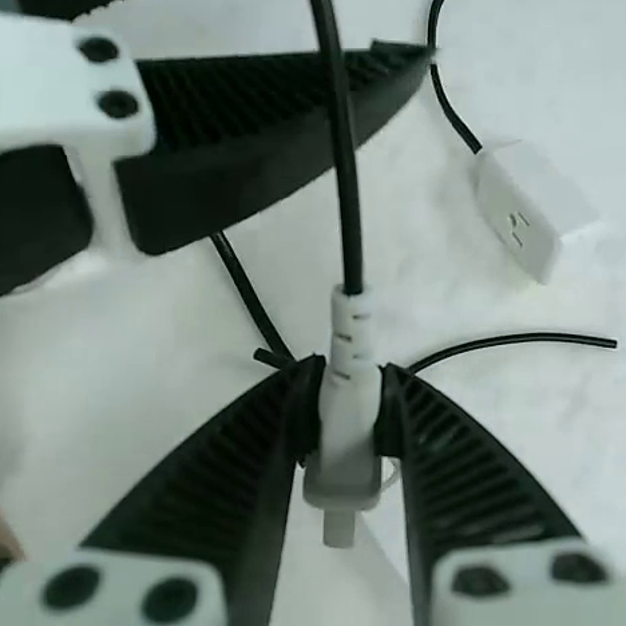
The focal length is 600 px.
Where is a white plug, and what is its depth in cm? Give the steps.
Location: (537, 210)
Edges: (492, 149), (577, 264)
Size in pixels = √((577 − 492)² + (264 − 149)²) = 143 px
Physical size ≈ 5.1 cm
Distance from the camera = focal length × physical size ÷ size in pixels = 600 × 5.1 ÷ 143 = 21.4 cm
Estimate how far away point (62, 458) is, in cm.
20.5
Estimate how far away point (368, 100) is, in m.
0.106
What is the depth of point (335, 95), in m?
0.098
